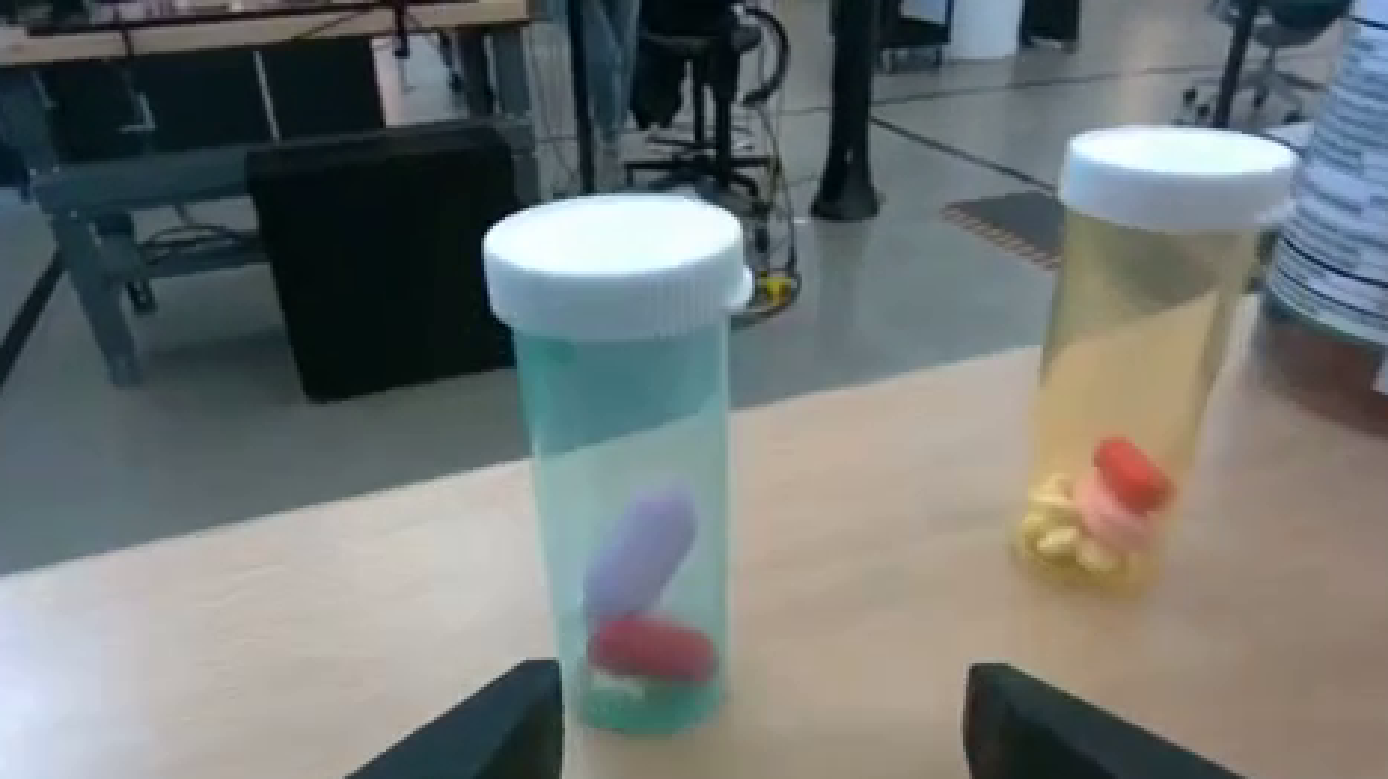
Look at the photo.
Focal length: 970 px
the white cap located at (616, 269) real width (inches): 1.0
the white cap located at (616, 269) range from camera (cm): 9.7
